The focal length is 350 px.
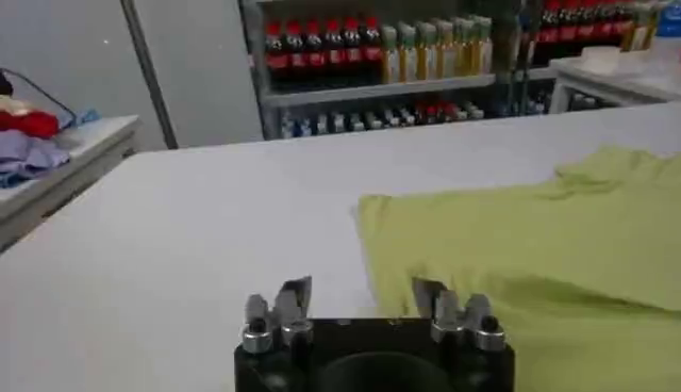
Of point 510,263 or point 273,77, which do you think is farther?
point 273,77

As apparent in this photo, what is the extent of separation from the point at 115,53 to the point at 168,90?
0.281 metres

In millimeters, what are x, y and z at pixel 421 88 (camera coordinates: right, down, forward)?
(307, -427, 1344)

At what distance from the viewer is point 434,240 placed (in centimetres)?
37.9

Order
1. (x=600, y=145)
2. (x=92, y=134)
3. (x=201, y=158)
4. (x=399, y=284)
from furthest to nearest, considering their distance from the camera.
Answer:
(x=92, y=134) > (x=201, y=158) > (x=600, y=145) > (x=399, y=284)

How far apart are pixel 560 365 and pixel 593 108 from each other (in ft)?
5.147

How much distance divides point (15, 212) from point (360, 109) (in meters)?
1.236

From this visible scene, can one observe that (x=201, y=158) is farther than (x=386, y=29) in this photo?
No

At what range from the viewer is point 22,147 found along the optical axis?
651 millimetres

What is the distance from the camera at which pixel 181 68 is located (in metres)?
1.770

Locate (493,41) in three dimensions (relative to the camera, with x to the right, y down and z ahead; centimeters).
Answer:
(58.1, -61.1, 134.0)

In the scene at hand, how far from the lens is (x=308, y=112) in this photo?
5.108 feet

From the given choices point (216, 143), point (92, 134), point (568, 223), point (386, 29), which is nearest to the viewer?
point (568, 223)

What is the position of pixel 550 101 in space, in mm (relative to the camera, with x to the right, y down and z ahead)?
(884, -417, 1476)

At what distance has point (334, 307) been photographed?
31.3 cm

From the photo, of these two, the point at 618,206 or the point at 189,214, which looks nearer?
the point at 618,206

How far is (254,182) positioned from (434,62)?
105.0 centimetres

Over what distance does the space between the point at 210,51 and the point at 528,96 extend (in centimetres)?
151.3

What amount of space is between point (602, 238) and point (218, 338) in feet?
1.264

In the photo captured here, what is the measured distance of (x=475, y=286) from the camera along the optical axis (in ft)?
1.019

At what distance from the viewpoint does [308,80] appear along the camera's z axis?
4.440 ft

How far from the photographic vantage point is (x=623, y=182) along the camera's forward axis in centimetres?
44.4

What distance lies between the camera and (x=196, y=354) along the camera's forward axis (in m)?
0.279
